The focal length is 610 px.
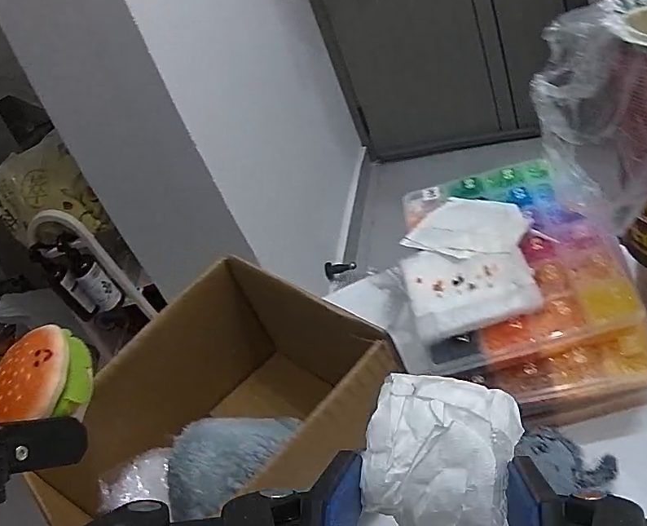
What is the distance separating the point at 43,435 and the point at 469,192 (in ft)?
1.15

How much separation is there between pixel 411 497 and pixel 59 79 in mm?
1030

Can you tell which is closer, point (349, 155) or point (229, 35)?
point (229, 35)

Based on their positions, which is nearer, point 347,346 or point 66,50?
point 347,346

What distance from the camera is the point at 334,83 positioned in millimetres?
1855

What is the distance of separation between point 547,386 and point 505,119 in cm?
171.7

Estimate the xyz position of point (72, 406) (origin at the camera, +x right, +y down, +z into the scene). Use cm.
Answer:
(-10.4, 5.5, 22.9)

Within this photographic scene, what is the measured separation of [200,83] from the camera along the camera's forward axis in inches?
42.05

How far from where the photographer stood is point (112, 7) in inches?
34.01

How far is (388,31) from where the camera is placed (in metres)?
1.77

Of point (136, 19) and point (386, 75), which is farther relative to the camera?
point (386, 75)

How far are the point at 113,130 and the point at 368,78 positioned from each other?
1.07 m

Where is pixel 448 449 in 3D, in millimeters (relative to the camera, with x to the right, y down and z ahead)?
(28, 43, 133)

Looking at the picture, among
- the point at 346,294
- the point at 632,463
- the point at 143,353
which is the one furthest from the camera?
the point at 346,294

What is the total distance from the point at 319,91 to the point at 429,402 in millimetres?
1657

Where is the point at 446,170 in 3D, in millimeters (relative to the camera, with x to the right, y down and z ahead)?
(383, -299, 1893)

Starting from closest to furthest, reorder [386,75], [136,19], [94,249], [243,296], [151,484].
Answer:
[151,484]
[243,296]
[136,19]
[94,249]
[386,75]

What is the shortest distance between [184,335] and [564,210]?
0.28m

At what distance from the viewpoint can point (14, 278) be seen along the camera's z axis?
182.8cm

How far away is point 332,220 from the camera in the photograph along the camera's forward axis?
65.07 inches

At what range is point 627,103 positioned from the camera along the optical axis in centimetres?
26.5

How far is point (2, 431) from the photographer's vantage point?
0.18m

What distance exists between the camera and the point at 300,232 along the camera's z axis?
140.5cm
